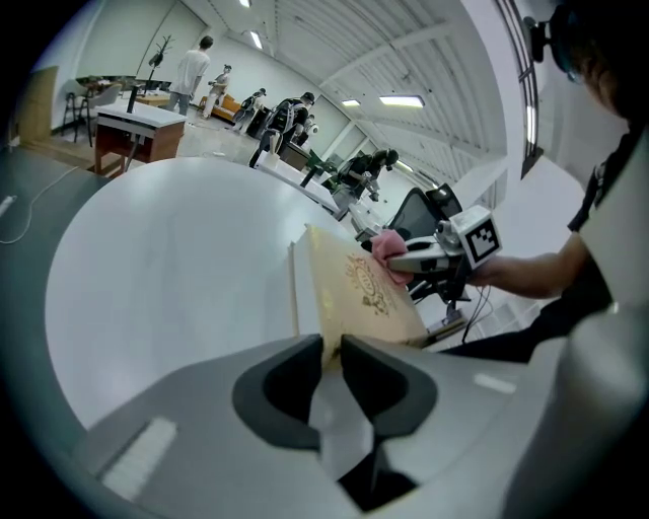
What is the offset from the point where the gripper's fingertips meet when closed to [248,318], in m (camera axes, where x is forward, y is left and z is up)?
(0.011, 0.079, 0.000)

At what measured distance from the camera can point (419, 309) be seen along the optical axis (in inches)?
47.07

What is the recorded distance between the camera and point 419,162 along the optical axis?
3961 millimetres

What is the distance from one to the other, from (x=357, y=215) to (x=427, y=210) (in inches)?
28.61

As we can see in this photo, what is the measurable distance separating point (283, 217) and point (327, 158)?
19.376 ft

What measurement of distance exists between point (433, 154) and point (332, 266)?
4724mm

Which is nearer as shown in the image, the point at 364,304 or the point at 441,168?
the point at 364,304

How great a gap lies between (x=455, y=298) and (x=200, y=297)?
380 mm

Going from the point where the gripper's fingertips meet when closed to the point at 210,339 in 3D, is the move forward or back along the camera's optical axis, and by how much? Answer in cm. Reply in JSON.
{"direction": "back", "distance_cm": 2.0}

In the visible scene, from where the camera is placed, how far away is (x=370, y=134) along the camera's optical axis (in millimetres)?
4512

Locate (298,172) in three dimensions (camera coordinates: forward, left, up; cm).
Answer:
(121.7, 27.1, 75.0)

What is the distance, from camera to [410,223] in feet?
3.385

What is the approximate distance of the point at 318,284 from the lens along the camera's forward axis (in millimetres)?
131

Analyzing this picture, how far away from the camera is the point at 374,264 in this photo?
0.258 metres

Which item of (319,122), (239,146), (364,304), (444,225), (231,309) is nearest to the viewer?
(231,309)

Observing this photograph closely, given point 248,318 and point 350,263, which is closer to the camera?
point 248,318

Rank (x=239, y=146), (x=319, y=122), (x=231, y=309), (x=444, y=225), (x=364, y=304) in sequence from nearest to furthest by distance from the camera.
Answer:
(x=231, y=309) < (x=364, y=304) < (x=444, y=225) < (x=239, y=146) < (x=319, y=122)

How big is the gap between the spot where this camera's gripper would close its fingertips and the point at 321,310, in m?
0.021

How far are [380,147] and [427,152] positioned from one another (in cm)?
206.1

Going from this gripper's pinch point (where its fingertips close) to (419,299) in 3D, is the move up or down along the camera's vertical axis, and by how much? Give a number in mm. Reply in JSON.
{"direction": "down", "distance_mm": 278}

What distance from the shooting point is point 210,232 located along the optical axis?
14.5 cm

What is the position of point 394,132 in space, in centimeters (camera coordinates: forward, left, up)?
(346.3, -187.2, 364.9)

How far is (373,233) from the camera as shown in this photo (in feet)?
4.981

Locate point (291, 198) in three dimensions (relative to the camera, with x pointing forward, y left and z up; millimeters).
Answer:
(333, 88, 140)

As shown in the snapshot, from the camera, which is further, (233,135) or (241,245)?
(233,135)

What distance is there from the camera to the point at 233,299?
0.400 feet

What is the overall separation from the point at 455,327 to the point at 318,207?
2088mm
